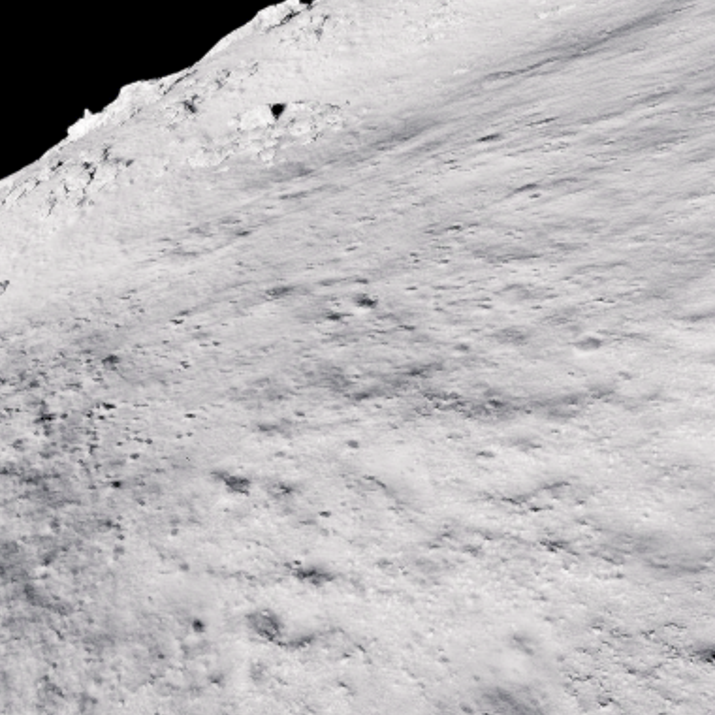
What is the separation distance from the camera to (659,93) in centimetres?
1848

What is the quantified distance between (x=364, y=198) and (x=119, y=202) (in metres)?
21.2

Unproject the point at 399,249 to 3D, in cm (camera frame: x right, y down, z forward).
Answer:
(129, -344, 1835)

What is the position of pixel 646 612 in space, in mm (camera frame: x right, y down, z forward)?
(3593, 3082, 8248)

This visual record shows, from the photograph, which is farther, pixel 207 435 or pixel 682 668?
pixel 207 435

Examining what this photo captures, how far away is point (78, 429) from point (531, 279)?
13373mm

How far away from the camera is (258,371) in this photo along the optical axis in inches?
641

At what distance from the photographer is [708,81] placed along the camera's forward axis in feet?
57.3

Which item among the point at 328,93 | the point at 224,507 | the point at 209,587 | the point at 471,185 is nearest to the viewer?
the point at 209,587

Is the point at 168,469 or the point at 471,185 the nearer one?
the point at 168,469

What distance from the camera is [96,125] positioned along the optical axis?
57162 mm

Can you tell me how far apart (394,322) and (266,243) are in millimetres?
10368

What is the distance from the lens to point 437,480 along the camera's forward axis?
36.7 ft

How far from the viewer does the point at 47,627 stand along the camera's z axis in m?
12.2

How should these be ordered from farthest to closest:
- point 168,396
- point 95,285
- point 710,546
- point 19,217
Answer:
point 19,217, point 95,285, point 168,396, point 710,546

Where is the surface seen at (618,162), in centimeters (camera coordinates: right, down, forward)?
(727, -551, 1636)

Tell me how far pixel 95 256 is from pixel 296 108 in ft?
52.2

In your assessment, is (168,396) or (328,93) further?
(328,93)

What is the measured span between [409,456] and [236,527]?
3.66m

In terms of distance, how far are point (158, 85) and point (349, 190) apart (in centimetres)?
3737

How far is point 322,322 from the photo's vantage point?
1684 centimetres

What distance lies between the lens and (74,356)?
23.0 metres

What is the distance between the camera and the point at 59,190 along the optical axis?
41815mm
